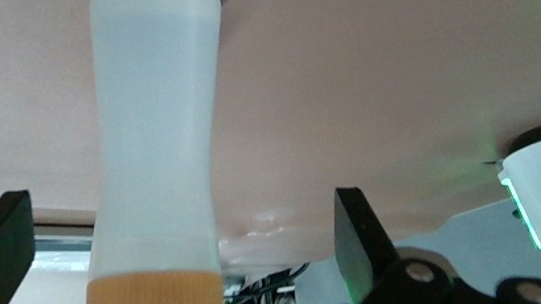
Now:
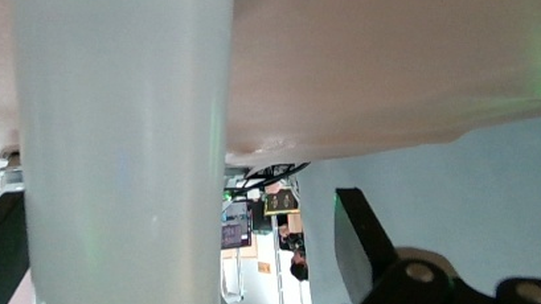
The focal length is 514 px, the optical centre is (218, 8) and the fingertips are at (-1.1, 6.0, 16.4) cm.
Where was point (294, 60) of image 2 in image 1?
[272, 92]
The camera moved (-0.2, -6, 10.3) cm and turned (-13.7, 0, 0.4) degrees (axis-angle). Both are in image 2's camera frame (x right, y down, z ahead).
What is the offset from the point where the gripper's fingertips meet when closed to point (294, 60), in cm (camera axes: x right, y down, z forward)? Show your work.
Match in image 1: (272, 92)
Lens distortion: small
Corrected for the turn = (272, 92) rotated by (13.7, 0, -0.4) degrees = (272, -32)
Shift in y = -32 - 60 = -92 px
Pixels from centre = -32 - 8 = -40 px
Depth = (focal length · move down - pixels from centre · move ahead) / shift = (514 · (-6) - (-40) · 10.3) / (-92) = (-3084 - (-412)) / (-92) = -2672 / (-92) = 29.0 cm
Right of the camera = (x - centre x) · depth / focal length = (294 - 218) · 29.0 / 514 = 4.3 cm
Down from the camera = (y - centre y) · depth / focal length = (60 - 8) · 29.0 / 514 = 2.9 cm
Offset = (right, down, depth) - fingertips = (4.3, 2.9, 29.0) - (-1.1, 6.0, 16.4) = (5.4, -3.1, 12.6) cm
Would the fingertips close on that exact spot? no
